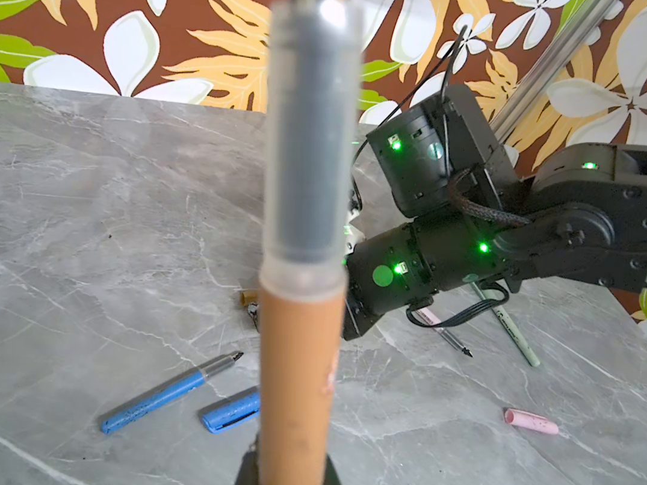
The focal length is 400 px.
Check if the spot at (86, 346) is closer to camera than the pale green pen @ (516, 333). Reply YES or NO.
YES.

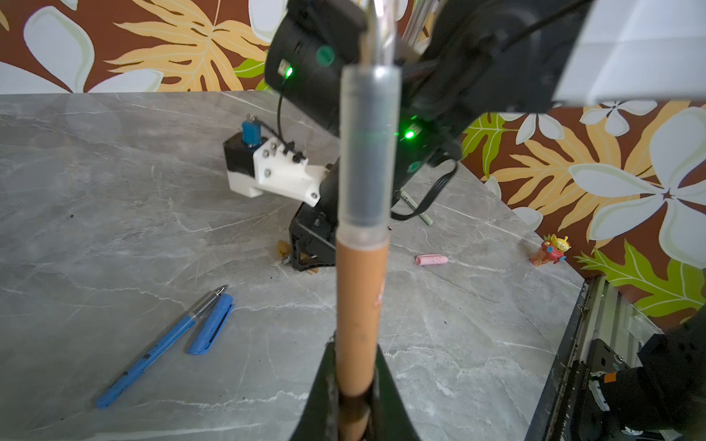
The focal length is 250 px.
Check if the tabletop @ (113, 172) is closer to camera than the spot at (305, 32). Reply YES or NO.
NO.

